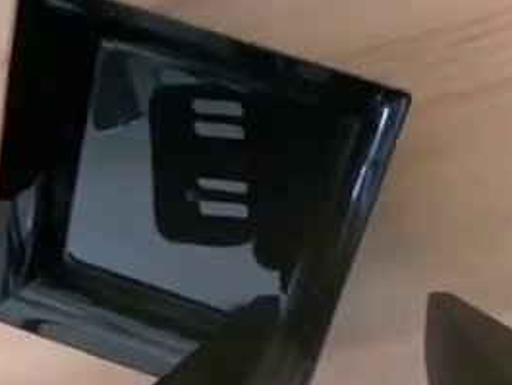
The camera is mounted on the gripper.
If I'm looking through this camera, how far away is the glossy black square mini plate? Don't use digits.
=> eleven centimetres
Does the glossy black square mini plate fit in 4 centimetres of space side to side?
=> nope
